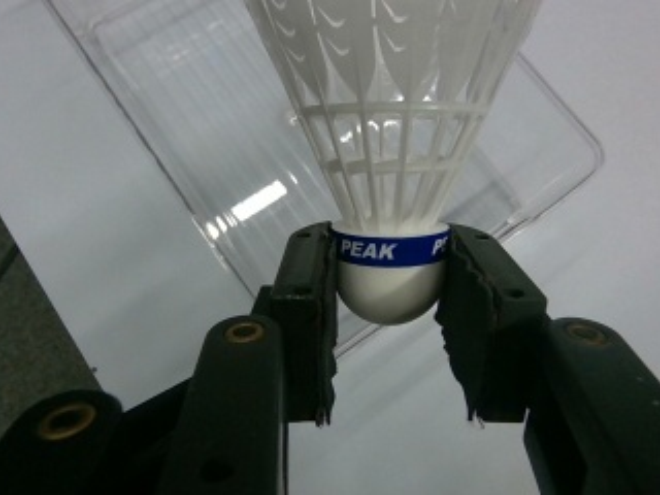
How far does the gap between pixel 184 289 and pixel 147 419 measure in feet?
0.62

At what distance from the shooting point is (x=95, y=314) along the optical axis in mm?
244

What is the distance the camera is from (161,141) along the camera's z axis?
0.27 m

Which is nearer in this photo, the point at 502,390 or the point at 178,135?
the point at 502,390

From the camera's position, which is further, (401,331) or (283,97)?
(283,97)

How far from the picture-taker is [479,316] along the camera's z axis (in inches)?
3.11

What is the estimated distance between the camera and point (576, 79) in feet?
0.91

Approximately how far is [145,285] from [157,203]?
0.05 m

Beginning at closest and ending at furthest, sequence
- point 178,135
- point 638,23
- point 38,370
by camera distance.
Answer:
point 178,135, point 638,23, point 38,370

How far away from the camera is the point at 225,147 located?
0.868ft

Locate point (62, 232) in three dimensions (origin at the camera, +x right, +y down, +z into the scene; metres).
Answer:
(-0.148, -0.009, 0.253)

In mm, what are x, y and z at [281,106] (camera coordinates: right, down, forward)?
(-29, -85, 271)

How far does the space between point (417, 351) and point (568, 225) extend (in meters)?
0.12

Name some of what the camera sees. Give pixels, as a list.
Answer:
- glossy white plastic shuttlecock [388,155]

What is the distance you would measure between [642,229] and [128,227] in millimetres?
297

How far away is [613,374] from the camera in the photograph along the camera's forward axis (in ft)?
0.20

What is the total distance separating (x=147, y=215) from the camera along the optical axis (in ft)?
0.84

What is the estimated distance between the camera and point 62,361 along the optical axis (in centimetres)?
89.1
